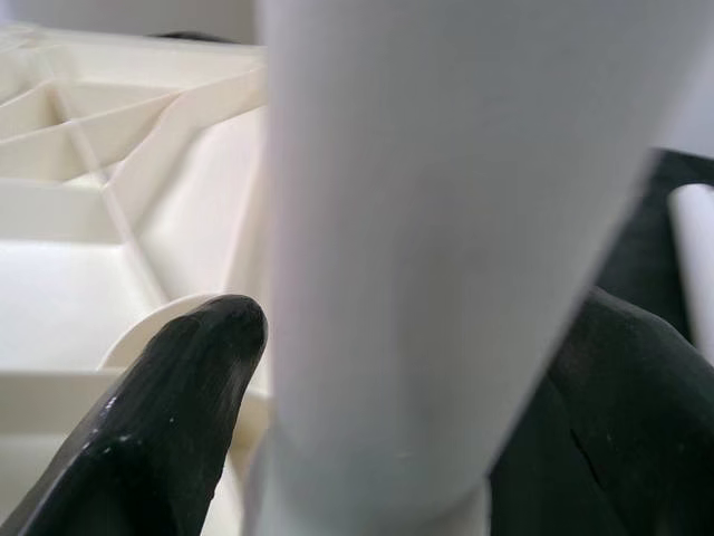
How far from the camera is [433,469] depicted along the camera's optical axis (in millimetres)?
69

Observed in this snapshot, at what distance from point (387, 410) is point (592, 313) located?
38mm

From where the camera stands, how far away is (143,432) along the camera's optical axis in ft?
0.19

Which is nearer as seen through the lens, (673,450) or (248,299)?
(673,450)

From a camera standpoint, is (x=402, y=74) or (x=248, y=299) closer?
(x=402, y=74)

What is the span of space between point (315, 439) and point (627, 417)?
0.05m

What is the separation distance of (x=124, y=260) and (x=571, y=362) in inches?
9.98

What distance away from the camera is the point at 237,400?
0.07m

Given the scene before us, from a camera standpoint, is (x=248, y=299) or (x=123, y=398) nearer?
(x=123, y=398)

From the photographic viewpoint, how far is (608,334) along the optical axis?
0.07 m

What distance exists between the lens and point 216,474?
69 mm

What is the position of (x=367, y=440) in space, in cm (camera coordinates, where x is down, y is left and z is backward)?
(2.7, -0.2, -6.7)

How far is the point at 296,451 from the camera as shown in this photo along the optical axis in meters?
0.08

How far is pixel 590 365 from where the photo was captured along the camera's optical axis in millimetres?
72

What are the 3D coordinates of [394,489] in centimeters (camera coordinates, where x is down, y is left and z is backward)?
(3.6, -0.6, -7.0)

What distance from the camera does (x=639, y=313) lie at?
0.07 m

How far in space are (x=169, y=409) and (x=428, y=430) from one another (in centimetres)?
3.6

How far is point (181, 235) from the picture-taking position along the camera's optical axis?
29.0 cm

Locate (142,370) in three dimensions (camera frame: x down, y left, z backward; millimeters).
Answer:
(16, 31, -64)

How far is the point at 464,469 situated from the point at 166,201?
30.4cm
